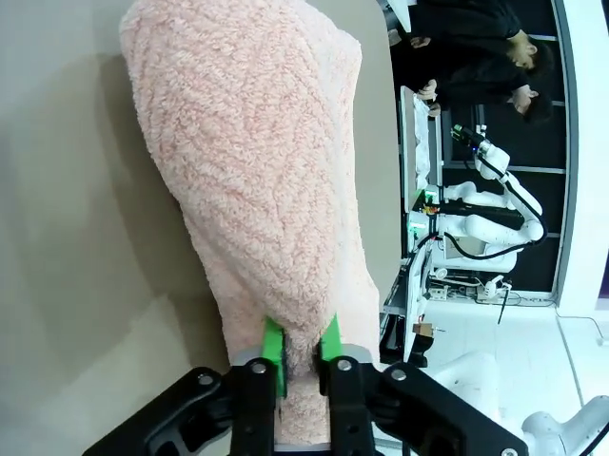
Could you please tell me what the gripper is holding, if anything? A fluffy pale pink cloth
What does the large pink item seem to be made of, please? It seems to be made of a soft, fluffy fabric, like terry cloth or microfibre.
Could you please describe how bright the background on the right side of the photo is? It is unevenly lit, with very bright, washed-out white areas beside dark panels.
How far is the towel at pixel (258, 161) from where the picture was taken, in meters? 0.11 metres.
